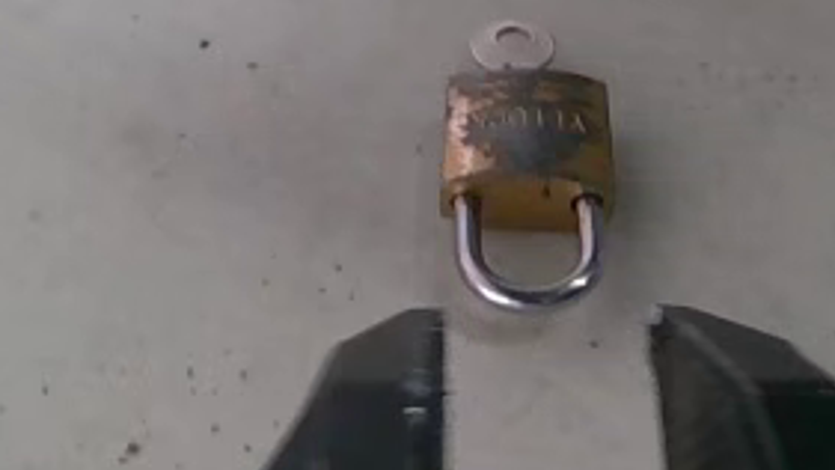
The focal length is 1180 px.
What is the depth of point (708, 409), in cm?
8.4
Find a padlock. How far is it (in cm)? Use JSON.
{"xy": [527, 132], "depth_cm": 16.2}
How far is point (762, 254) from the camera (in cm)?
16.2
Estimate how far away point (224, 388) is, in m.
0.145
